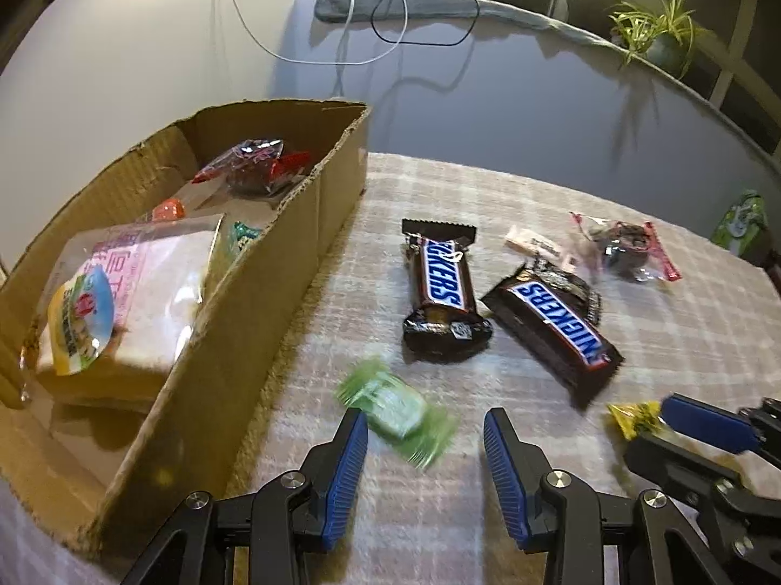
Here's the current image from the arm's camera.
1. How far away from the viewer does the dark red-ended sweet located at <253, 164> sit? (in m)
Estimated at 0.176 m.
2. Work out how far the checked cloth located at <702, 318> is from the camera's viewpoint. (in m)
That's 0.203 m.
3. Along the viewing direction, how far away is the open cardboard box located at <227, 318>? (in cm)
8.0 cm from the camera.
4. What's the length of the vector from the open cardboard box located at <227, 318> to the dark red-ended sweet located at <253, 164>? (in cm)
Looks like 15.3 cm.
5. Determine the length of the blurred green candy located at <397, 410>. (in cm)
Around 5.0 cm long.
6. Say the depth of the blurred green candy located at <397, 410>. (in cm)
12.8 cm or so.
